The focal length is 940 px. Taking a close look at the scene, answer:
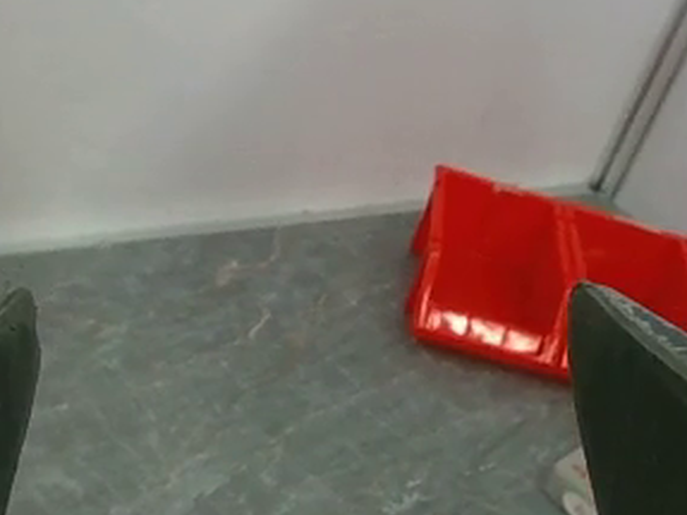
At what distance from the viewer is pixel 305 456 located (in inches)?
25.38

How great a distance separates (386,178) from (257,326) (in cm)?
26.6

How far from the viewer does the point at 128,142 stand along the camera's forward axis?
29.56 inches

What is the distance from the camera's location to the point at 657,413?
114 millimetres

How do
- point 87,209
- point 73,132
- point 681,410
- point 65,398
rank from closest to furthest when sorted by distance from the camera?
point 681,410 < point 65,398 < point 73,132 < point 87,209

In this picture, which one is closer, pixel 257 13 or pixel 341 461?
pixel 341 461

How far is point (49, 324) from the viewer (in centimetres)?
67.6

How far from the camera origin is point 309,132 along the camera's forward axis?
846 millimetres

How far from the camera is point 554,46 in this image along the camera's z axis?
93.9 cm

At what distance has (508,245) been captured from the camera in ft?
2.873

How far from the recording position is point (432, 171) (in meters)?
0.963

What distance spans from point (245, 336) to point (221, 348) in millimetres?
24

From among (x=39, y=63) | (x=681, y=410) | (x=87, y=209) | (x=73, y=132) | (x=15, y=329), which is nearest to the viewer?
(x=681, y=410)

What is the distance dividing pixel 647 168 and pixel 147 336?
0.646 meters

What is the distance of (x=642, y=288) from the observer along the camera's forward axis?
0.880 metres

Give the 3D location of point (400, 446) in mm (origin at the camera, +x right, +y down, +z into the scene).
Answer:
(40, 133, 677)

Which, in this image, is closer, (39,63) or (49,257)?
(39,63)

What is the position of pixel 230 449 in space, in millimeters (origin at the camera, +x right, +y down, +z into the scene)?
(-75, 127, 633)

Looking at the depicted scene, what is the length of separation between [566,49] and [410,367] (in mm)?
401

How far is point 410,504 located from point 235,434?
0.126 m

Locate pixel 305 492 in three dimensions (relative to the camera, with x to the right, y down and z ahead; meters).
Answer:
(-0.026, 0.152, 0.623)

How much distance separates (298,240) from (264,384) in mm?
186

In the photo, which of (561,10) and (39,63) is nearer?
(39,63)
